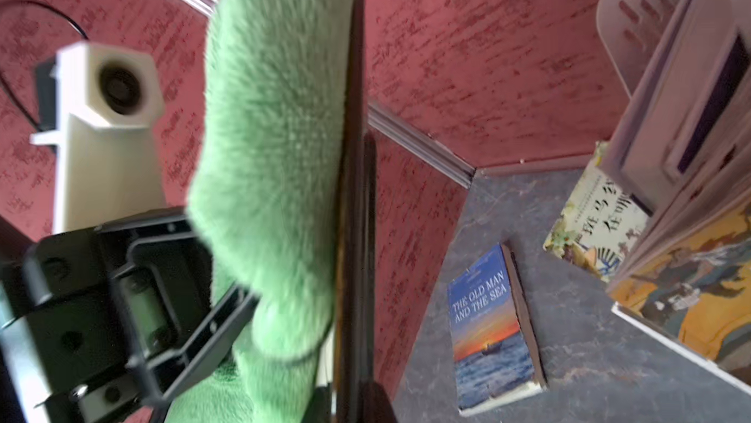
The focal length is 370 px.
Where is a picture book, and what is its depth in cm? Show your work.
Position in the image: (499, 375)
Edge pixels: (472, 265), (503, 403)
Size in the image = √((503 − 472)² + (403 − 265)²) = 141 px
Actual size ≈ 20.7 cm
Distance from the camera = focal length × actual size / size in the image = 370 × 20.7 / 141 = 54.3 cm
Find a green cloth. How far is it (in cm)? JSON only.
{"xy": [264, 76], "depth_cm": 7.8}
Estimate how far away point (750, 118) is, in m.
0.201
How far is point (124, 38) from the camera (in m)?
0.612
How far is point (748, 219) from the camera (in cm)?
19.5
